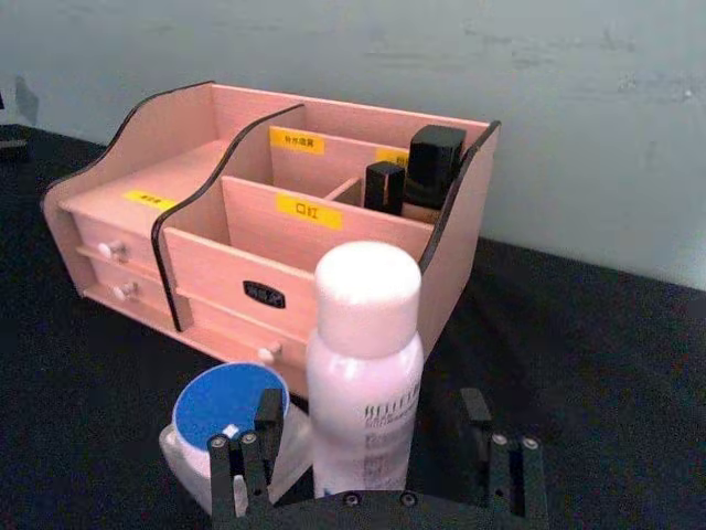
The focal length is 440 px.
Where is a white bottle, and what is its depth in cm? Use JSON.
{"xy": [364, 352], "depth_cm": 14.1}
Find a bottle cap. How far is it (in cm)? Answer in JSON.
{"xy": [368, 281], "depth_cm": 13.4}
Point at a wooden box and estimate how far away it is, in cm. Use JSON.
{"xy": [188, 207], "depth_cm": 28.6}
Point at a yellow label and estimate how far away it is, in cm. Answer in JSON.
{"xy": [312, 212], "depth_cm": 28.0}
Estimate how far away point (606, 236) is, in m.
0.406
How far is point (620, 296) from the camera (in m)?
0.363
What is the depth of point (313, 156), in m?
0.332
